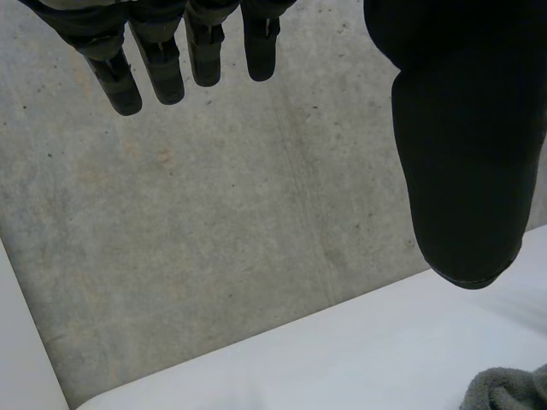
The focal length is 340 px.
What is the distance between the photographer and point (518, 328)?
51.0cm

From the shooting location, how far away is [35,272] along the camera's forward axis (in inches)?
24.56

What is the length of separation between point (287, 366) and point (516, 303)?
0.41 meters

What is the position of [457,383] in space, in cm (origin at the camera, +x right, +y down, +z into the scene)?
(23.5, 22.6, 42.7)

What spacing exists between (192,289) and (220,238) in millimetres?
117

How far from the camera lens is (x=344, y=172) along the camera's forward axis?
72.8 centimetres

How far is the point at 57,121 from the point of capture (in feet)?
2.01

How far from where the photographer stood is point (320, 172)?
2.357ft

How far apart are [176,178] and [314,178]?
28.3 cm

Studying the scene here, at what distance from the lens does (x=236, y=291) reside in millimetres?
700

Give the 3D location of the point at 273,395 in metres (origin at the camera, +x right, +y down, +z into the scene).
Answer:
(-0.002, 0.284, 0.502)

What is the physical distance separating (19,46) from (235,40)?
0.39 metres

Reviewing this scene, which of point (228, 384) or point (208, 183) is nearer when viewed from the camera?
point (228, 384)

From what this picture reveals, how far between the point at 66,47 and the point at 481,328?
86.2 cm

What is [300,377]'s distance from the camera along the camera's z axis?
52.7cm

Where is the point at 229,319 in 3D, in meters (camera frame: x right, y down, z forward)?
(-0.094, 0.235, 0.701)

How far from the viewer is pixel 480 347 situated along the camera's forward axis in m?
0.49

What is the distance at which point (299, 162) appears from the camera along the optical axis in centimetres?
70.7

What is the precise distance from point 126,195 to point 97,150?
0.322 feet

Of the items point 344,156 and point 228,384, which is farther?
point 344,156
